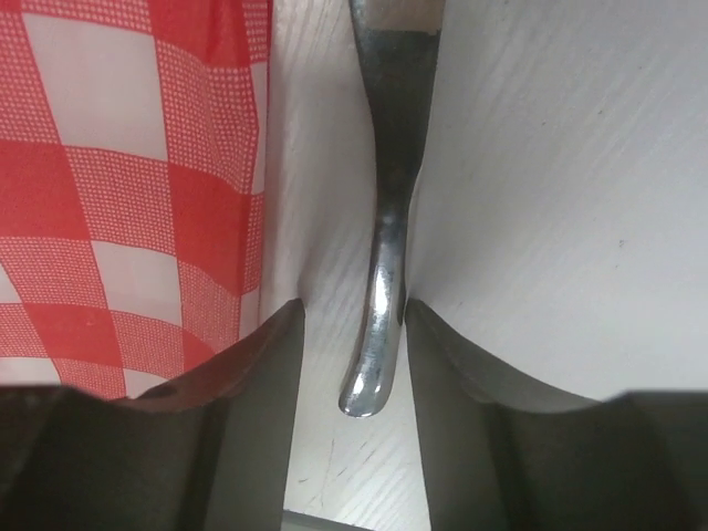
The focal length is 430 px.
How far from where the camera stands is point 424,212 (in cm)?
12.6

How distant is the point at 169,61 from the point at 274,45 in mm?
25

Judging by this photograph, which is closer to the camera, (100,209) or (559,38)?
(559,38)

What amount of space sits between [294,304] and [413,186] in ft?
0.183

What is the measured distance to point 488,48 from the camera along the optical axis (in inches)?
3.94

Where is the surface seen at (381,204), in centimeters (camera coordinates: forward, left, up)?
(12.5, -0.7, 1.9)

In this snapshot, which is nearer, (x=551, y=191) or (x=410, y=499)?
(x=551, y=191)

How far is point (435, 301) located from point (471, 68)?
0.073 m

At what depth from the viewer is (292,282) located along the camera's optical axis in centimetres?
14.6

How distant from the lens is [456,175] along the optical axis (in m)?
0.119

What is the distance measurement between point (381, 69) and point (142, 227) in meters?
0.085

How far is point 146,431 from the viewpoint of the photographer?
0.157ft

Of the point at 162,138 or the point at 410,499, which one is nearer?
the point at 162,138

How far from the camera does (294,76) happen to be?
4.20 inches

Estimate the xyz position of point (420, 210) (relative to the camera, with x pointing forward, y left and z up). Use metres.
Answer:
(0.126, -0.019, 0.018)

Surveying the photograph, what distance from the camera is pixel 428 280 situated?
14.1 centimetres

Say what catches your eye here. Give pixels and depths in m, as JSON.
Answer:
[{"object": "metal utensil", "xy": [382, 277], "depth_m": 0.140}]

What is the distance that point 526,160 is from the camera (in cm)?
11.5
